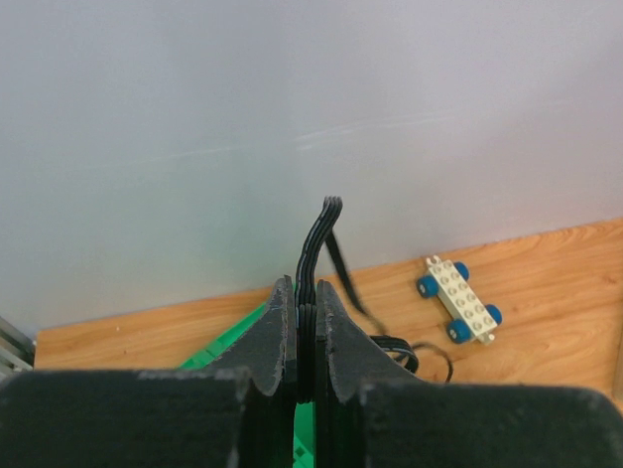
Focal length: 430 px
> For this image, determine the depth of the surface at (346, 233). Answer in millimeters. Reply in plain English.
The camera sees the surface at (346, 233) at a depth of 468 mm.
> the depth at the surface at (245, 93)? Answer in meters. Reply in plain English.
In camera coordinates, the surface at (245, 93) has a depth of 0.291 m.
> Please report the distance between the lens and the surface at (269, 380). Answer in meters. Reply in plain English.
In camera coordinates, the surface at (269, 380) has a depth of 0.069 m.
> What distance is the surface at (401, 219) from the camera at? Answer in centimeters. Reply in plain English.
In camera coordinates, the surface at (401, 219) has a depth of 47.3 cm.
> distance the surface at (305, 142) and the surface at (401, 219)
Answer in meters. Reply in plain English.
The distance separating the surface at (305, 142) and the surface at (401, 219) is roughly 0.176 m.
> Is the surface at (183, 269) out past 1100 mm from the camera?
No
